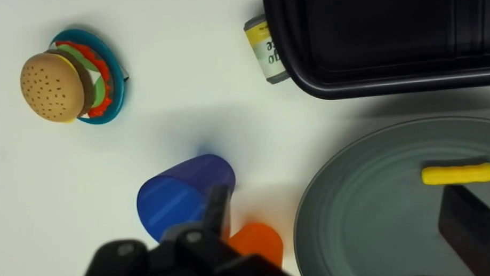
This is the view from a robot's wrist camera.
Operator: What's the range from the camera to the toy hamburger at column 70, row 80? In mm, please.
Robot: Looks like 350 mm.
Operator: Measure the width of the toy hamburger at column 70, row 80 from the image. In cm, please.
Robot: About 8.8 cm, judging by the image.
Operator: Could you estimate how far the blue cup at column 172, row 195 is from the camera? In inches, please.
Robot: It's about 13.1 in away.
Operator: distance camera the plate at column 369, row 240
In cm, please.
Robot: 37.1 cm from the camera.
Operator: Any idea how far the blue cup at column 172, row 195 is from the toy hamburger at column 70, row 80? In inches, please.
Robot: roughly 5.5 in
